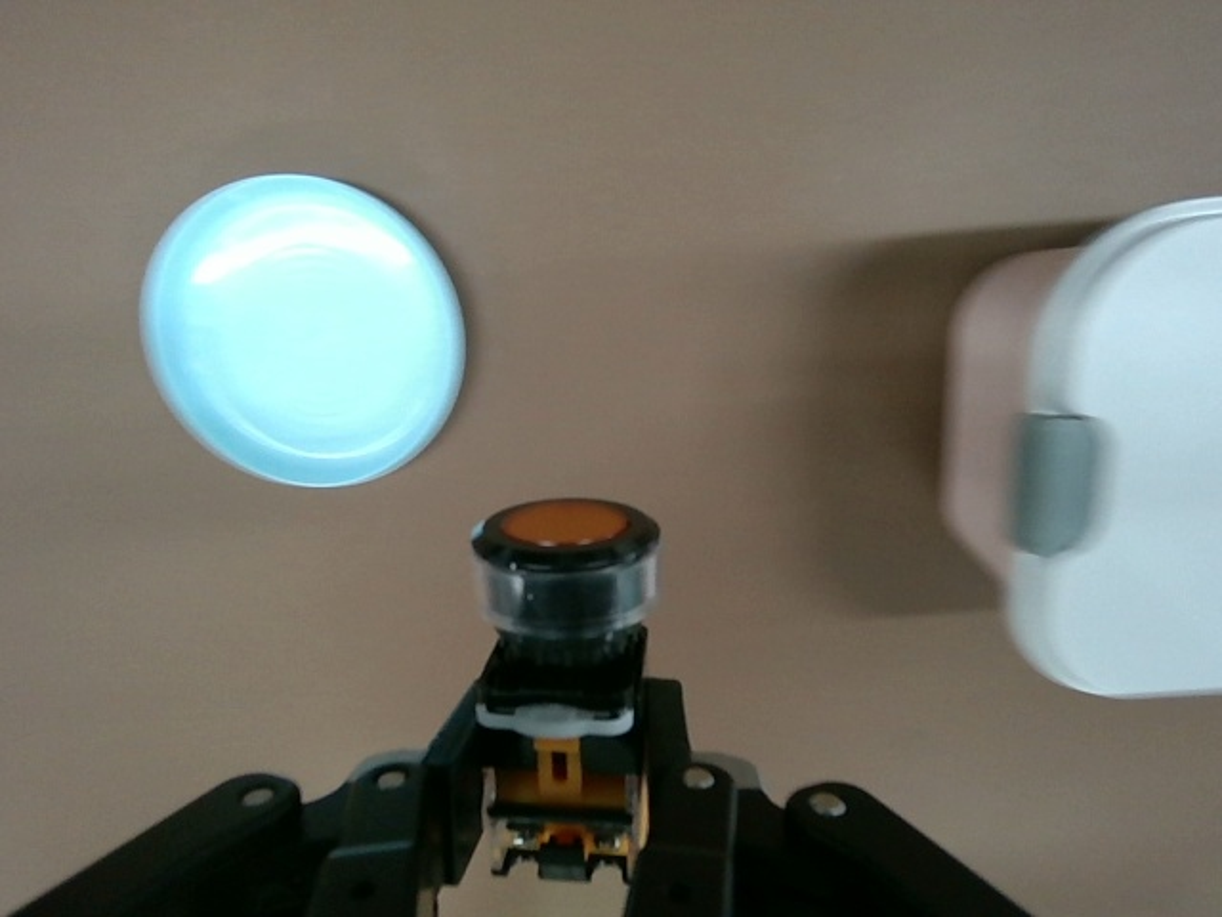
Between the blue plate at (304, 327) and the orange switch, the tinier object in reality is the orange switch.
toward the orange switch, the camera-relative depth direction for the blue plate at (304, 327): closer
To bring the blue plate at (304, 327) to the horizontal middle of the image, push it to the right.
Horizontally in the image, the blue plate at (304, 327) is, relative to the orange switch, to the left.
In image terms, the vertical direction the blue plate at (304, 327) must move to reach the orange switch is down.
